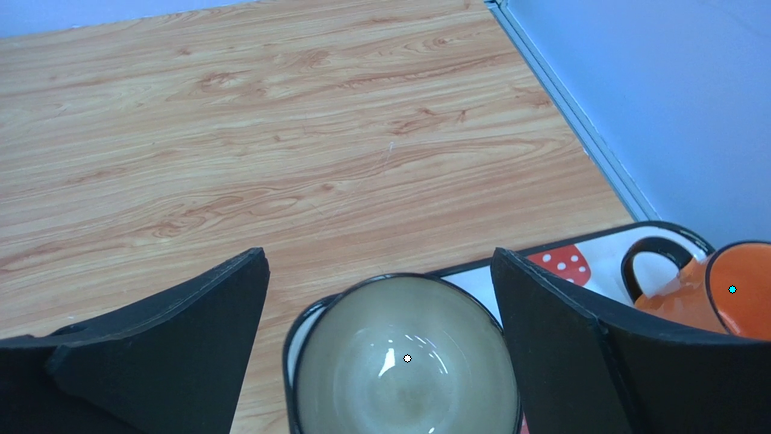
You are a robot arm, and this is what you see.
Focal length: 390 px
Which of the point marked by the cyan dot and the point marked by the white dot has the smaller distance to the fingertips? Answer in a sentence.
The point marked by the white dot is the nearer one.
